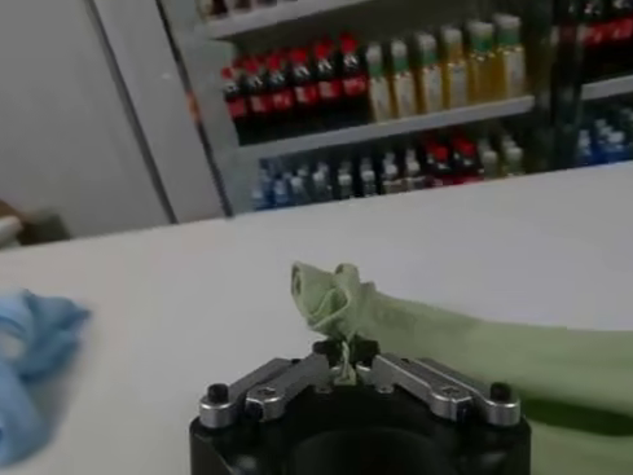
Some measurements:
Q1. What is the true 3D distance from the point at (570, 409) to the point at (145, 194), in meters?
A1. I'd say 2.236 meters.

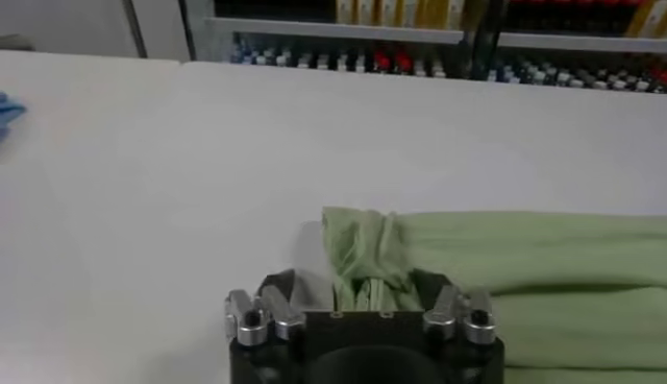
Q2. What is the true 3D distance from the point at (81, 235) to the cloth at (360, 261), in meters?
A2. I'd say 0.219 meters.

